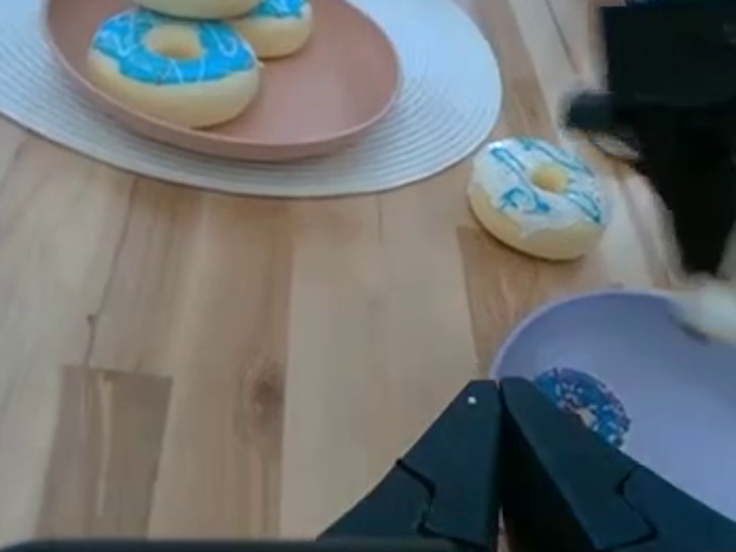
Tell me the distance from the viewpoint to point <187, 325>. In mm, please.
Its depth is about 294 mm.
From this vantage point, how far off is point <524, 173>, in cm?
Depth: 37.7 cm.
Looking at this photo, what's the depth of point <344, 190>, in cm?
37.3 cm from the camera.
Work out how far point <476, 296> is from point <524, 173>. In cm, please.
Roughly 8.2 cm.
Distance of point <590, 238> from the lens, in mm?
Roughly 366 mm.
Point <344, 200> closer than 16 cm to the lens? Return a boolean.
False
